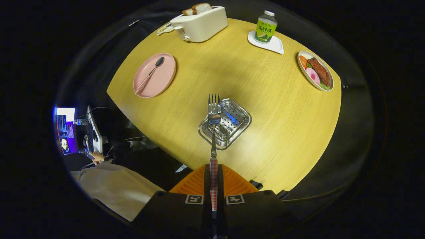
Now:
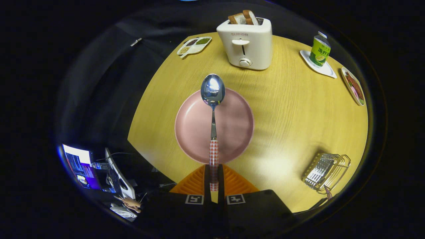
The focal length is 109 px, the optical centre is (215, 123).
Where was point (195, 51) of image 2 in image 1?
[168, 30]
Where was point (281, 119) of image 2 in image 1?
[194, 74]
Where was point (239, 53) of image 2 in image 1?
[182, 33]
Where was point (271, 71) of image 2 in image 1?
[208, 43]
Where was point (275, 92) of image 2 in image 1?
[200, 57]
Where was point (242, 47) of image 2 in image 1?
[182, 29]
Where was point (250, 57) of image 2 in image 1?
[188, 34]
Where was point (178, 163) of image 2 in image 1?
[131, 102]
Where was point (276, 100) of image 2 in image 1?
[197, 62]
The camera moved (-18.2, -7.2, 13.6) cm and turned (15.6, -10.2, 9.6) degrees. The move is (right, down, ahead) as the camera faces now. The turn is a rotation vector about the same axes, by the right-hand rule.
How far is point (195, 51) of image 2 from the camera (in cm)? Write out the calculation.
Same point in image 1: (168, 30)
Lens distortion: too large to triangulate
Depth ~ 36.6 cm
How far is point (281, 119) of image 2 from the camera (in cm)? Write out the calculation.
Same point in image 1: (194, 74)
Lens distortion: too large to triangulate
Depth ~ 22.3 cm
